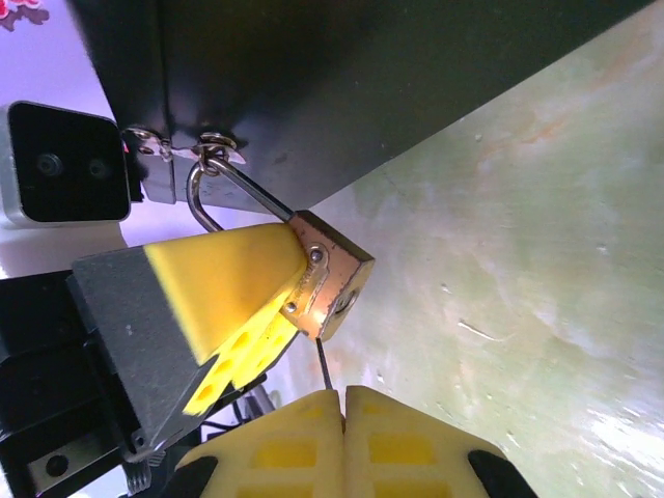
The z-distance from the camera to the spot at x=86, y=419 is 0.13m.
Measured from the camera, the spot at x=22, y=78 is 0.65m away.
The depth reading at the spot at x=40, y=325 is 0.12m.
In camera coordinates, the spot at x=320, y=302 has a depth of 0.11m.
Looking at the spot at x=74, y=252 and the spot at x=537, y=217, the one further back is the spot at x=74, y=252.
